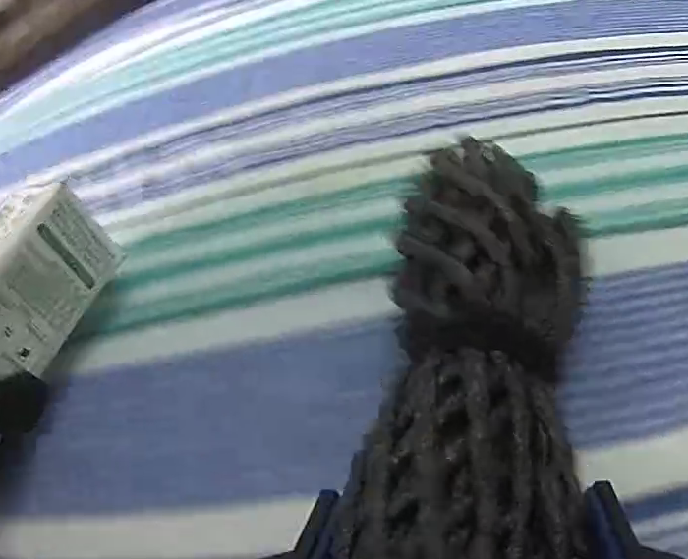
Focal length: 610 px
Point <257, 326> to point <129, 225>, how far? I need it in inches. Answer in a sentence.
I get 3.9 inches.
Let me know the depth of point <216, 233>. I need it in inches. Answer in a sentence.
It's 8.9 inches away.
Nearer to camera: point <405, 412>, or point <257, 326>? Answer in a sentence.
Point <405, 412> is the nearer one.
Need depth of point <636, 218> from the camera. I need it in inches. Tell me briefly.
7.0 inches from the camera.
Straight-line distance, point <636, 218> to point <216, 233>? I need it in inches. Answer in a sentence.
That's roughly 5.9 inches.
